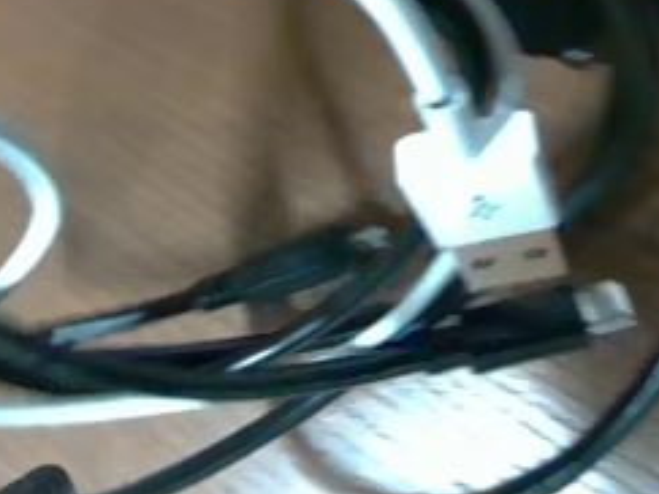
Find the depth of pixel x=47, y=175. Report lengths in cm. 19.9 cm
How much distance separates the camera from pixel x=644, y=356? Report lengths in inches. 5.3 in
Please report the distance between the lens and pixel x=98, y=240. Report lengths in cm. 19.2 cm
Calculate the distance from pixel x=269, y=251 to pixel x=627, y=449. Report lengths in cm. 7.5 cm
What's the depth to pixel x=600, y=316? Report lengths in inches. 5.2 in
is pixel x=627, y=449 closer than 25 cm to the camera yep
